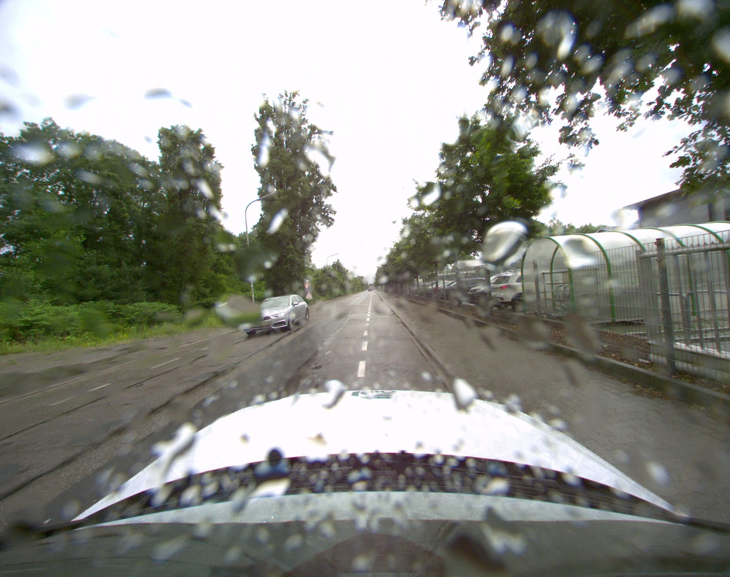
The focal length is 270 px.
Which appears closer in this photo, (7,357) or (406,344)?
(406,344)

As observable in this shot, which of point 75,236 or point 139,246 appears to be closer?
point 75,236

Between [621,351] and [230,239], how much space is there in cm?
7174

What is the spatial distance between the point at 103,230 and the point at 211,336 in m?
28.3

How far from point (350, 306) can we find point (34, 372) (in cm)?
1678

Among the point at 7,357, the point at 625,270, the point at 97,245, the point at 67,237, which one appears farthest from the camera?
the point at 97,245

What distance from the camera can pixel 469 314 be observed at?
998 centimetres

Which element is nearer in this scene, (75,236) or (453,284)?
(453,284)

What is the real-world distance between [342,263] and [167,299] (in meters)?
39.0

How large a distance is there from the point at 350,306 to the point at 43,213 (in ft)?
97.6

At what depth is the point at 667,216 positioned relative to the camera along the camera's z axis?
22092 mm

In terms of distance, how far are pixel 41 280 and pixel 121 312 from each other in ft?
21.4

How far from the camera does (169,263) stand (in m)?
36.4

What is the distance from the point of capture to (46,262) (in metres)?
24.2

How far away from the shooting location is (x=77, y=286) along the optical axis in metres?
26.4

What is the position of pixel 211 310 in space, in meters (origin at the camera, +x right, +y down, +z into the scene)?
(-26.46, 3.80, 45.69)

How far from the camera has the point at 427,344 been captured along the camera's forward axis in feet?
22.1

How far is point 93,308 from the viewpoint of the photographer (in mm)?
24379

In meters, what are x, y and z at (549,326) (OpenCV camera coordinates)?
(4.34, 0.94, 6.60)

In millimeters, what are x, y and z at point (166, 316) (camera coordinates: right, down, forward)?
(-21377, 3066, 28644)

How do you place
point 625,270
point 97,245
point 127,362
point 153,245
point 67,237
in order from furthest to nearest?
1. point 153,245
2. point 97,245
3. point 67,237
4. point 127,362
5. point 625,270

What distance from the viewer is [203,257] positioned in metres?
36.7

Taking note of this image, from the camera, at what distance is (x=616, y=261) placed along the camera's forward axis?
381 centimetres
